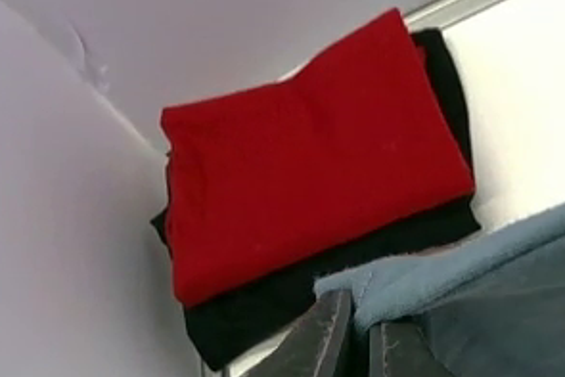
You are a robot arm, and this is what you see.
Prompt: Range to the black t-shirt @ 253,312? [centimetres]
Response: About 64 centimetres.

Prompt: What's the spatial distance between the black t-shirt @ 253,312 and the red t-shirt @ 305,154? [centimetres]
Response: Just about 14 centimetres.

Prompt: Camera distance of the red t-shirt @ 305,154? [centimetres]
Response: It's 65 centimetres away.

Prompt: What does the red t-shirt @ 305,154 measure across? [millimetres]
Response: I'd estimate 259 millimetres.

